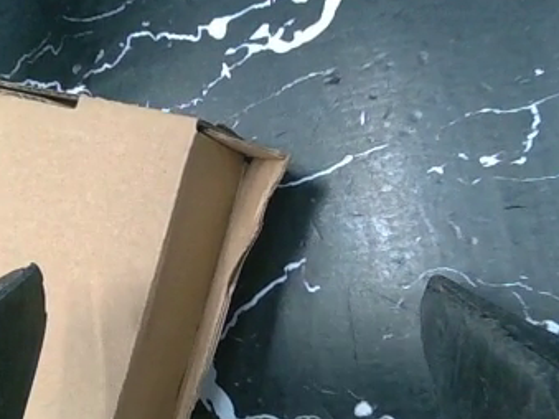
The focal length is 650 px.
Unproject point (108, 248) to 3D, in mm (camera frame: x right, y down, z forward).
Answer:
(-46, 10, 170)

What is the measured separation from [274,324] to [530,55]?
3.91 inches

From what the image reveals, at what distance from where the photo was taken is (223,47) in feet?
0.67

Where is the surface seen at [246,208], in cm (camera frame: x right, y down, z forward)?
(-0.9, 0.0, 18.1)

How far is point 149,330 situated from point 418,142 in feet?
0.29

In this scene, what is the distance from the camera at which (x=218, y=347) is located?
0.624 ft

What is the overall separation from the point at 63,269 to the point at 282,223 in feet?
0.21

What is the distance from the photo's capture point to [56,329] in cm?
17.2

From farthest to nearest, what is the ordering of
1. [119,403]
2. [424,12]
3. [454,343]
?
[424,12] > [119,403] > [454,343]

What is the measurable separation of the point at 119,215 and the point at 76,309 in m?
0.03

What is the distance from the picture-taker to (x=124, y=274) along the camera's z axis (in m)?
0.17

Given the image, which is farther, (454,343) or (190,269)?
(190,269)

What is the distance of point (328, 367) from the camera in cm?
17.8

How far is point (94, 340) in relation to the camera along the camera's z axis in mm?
167

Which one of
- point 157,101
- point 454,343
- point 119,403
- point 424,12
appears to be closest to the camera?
point 454,343

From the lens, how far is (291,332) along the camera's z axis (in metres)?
0.18

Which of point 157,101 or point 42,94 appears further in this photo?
point 157,101

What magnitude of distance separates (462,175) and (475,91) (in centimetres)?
2.3

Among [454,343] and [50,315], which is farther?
[50,315]

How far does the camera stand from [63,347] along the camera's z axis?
0.17m

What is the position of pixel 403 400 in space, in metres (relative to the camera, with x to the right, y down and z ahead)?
(0.032, 0.049, 0.170)

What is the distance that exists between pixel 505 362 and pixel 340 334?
0.07m

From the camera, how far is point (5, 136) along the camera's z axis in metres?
0.19
